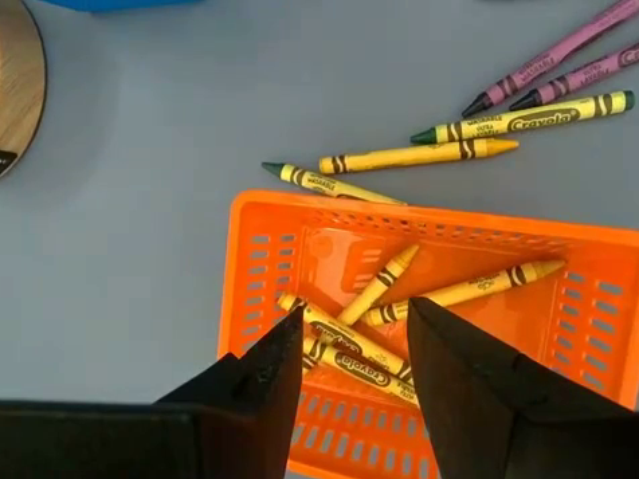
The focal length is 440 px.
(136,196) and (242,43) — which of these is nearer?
(242,43)

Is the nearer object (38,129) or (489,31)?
(489,31)

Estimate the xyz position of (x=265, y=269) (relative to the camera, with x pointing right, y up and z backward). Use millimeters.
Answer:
(-26, -14, -204)

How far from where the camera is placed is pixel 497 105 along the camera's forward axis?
0.204m

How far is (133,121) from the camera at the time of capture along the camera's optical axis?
255mm

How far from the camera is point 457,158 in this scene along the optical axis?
206 mm

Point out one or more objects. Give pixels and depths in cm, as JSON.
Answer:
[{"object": "orange tray", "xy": [616, 313], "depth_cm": 15.5}]

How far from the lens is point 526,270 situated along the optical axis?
195 mm

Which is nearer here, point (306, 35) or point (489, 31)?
point (489, 31)

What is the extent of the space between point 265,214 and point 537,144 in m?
0.128

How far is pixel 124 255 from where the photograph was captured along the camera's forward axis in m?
0.262

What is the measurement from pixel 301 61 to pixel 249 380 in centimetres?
20.0

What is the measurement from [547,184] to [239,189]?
0.153 meters

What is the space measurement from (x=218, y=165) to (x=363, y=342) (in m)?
0.124

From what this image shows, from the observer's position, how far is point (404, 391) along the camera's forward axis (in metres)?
0.209

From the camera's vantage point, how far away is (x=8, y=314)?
289 mm

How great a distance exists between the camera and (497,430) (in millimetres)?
63

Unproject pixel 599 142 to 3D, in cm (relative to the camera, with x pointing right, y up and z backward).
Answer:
(12.3, 4.3, -19.5)
